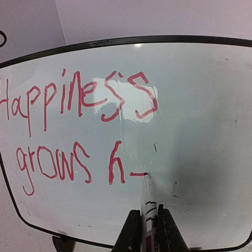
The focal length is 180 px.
| required vertical TCP shift to the marker at (148, 210), wrist frame (millimetres; positive means down) | -9 |
| the marker at (148, 210) z-depth (millimetres) | 88 |
| sideways alignment to the marker at (148, 210) (millimetres; use signs: + is right) | -2 |
